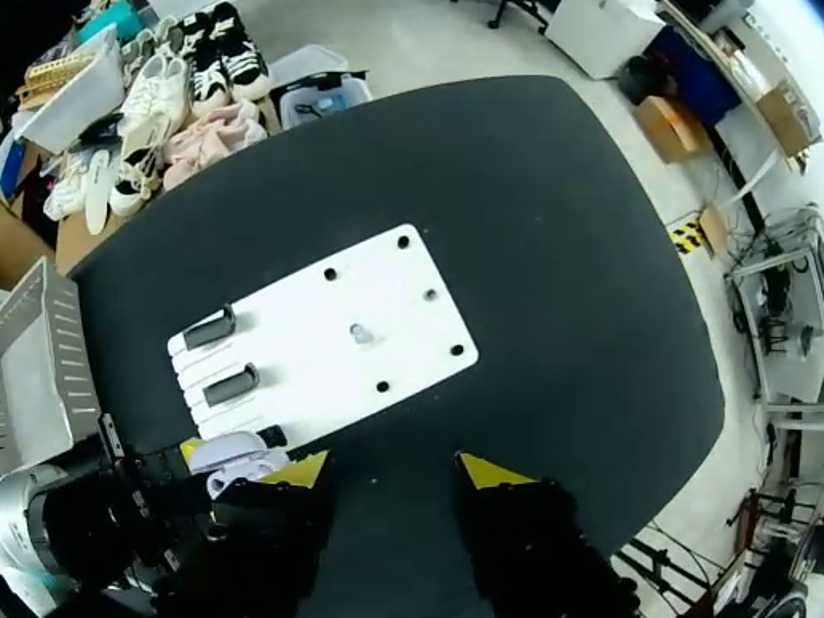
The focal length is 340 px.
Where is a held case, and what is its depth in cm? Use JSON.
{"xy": [230, 457], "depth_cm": 15.4}
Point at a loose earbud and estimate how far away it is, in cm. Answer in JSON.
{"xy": [356, 332], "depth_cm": 29.5}
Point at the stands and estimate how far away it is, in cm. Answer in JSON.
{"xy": [230, 385], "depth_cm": 28.8}
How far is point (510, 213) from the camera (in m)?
0.361
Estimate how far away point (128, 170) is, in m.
0.493
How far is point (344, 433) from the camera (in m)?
0.322
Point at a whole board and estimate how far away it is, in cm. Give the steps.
Location: (404, 302)
Endpoints: (284, 278), (352, 422)
Size in the image = √((352 - 284)² + (422 - 278)²) = 159 px
Actual size ≈ 16.0 cm
Distance from the camera = focal length · actual size / size in the image = 340 · 16.0 / 159 = 34.2 cm
